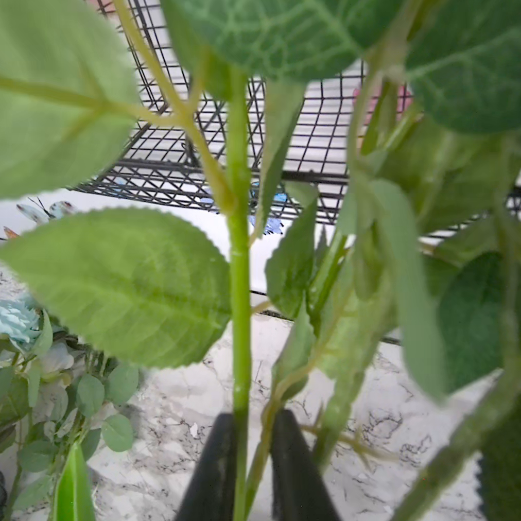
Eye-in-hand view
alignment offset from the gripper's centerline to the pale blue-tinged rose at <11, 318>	9 in left, 5 in down
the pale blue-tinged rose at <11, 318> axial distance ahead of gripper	8 in
